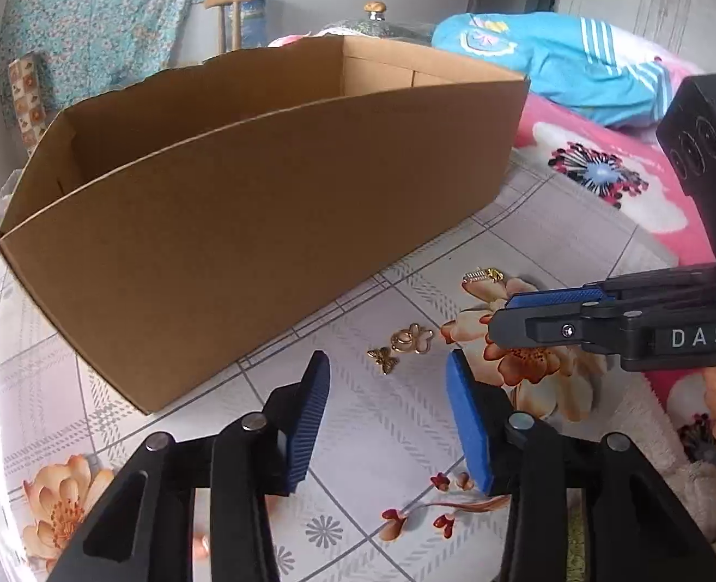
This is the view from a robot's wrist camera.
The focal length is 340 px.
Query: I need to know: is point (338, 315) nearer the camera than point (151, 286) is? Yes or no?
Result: No
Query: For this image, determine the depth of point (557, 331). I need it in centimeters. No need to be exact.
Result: 12
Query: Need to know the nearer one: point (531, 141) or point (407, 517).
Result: point (407, 517)
